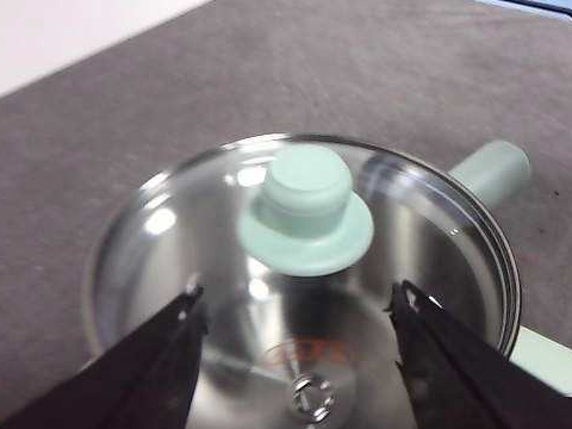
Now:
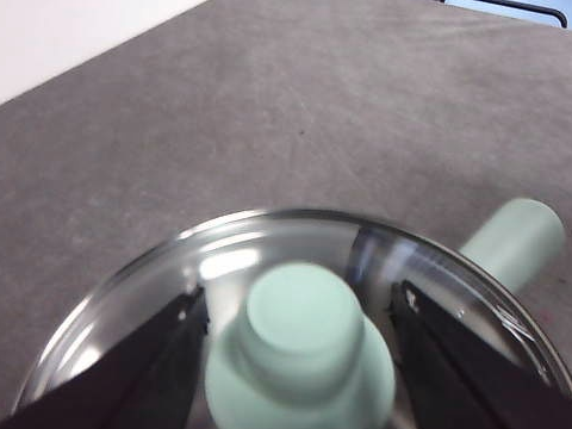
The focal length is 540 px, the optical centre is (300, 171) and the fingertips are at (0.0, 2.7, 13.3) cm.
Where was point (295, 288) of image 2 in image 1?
[305, 157]
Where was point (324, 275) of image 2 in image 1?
[327, 151]
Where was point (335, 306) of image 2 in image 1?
[333, 167]
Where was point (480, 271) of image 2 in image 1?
[450, 178]
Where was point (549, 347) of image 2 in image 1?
[504, 239]
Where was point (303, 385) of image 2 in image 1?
[308, 213]
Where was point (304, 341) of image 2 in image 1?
[310, 184]
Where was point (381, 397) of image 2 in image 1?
[363, 234]
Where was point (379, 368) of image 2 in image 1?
[362, 220]
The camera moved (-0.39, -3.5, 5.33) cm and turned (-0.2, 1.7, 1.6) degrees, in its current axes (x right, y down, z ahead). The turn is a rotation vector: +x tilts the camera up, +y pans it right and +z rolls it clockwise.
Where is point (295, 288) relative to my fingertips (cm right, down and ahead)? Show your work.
In image 1: (305, 157)
Lens distortion: small
With the camera's turn undone = (305, 157) rotated by (0.2, -1.7, -1.6) degrees = (289, 155)
Parallax in y = 155 - 288 = -133 px
Pixels from centre = 155 - 171 = -16 px
Depth = (focal length · move down - pixels from centre · move ahead) / parallax = (540 · (-3.5) - (-16) · 5.33) / (-133) = (-1890 - (-85.28)) / (-133) = -1804.72 / (-133) = 13.6 cm
Right of the camera = (x - centre x) · depth / focal length = (295 - 300) · 13.6 / 540 = -0.1 cm
Down from the camera = (y - centre y) · depth / focal length = (288 - 171) · 13.6 / 540 = 2.9 cm
Offset = (right, down, depth) - fingertips = (-0.1, 2.9, 13.6) - (0.0, 2.7, 13.3) = (-0.1, 0.2, 0.3) cm
Between the fingers? yes
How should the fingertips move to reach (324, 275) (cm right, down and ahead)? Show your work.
In image 1: (327, 151)
Lens distortion: small
With the camera's turn undone = (327, 151) rotated by (0.2, -1.7, -1.6) degrees = (310, 149)
Parallax in y = 149 - 275 = -126 px
Pixels from centre = 149 - 171 = -22 px
Depth = (focal length · move down - pixels from centre · move ahead) / parallax = (540 · (-3.5) - (-22) · 5.33) / (-126) = (-1890 - (-117.26)) / (-126) = -1772.74 / (-126) = 14.1 cm
Right of the camera = (x - centre x) · depth / focal length = (324 - 300) · 14.1 / 540 = 0.6 cm
Down from the camera = (y - centre y) · depth / focal length = (275 - 171) · 14.1 / 540 = 2.7 cm
Offset = (right, down, depth) - fingertips = (0.6, 2.7, 14.1) - (0.0, 2.7, 13.3) = (0.6, 0.0, 0.8) cm
Between the fingers? maybe
